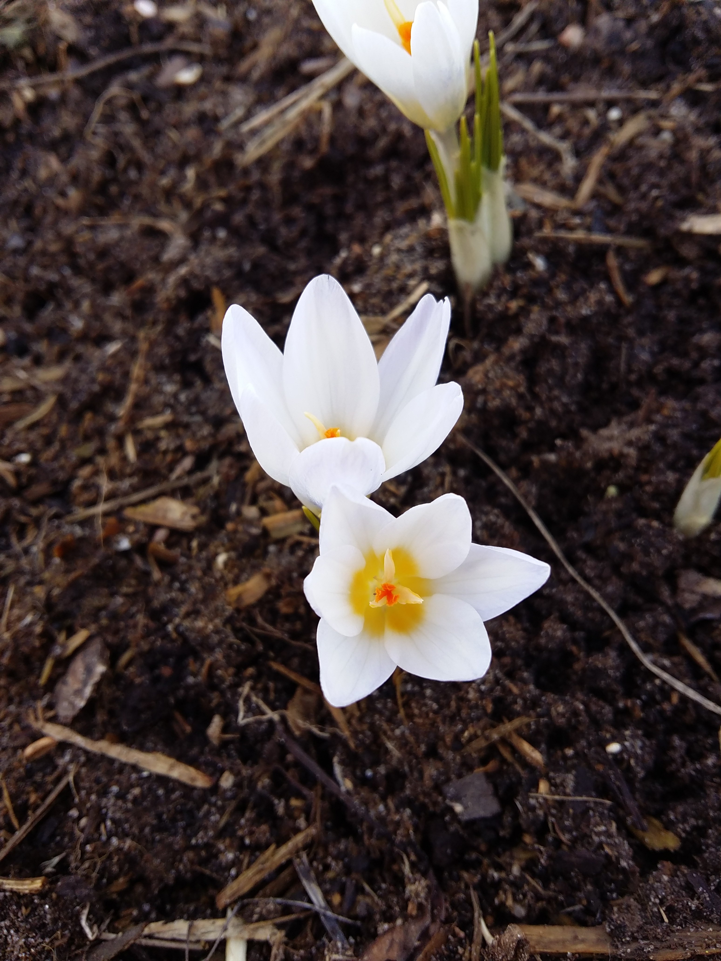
Distance of the open white crocus flower near (408, 594) from the lens? (in metres)
0.194
Can you tell me whether the wood chip near (129, 755) or the yellow flower center near (388, 593) is closer to the camera?
yellow flower center
How far is the white petal near (329, 364) from me, looking through this camera? (in metres)
0.210
Distance of the surface at (336, 377) from the lens? (in metres)
0.211
Tell me the distance between the camera and the surface at (502, 568). (in metres)
0.191
I'd like the distance from the camera to the surface at (484, 382). (in metres)
0.257
